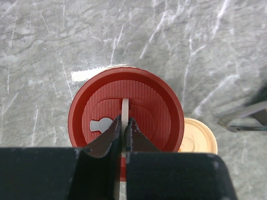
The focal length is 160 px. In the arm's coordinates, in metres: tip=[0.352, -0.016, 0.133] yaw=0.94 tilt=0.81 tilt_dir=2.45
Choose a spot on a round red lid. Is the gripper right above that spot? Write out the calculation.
Round red lid: at (125, 110)
Spot straight below the gripper: (125, 106)
Gap right in the picture ≈ -0.001 m
Gap up in the picture ≈ 0.009 m (measured parallel to the ground, though from here the point appears below the landing spot)
Picture right, in the arm's axes = (cos(yaw), sin(yaw)) = (cos(0.94), sin(0.94)) = (0.590, 0.808)
Picture up, in the arm's axes = (-sin(yaw), cos(yaw)) = (-0.808, 0.590)
Move = gap right · picture right + gap up · picture up = -0.001 · (0.590, 0.808) + 0.009 · (-0.808, 0.590) = (-0.008, 0.005) m
Target = tip + move = (0.352, -0.016) + (-0.008, 0.005) = (0.344, -0.011) m
Length of the move = √((-0.008)² + 0.005²) = 0.009 m
Lined up (within 0.02 m)? 0.009 < 0.02, so yes
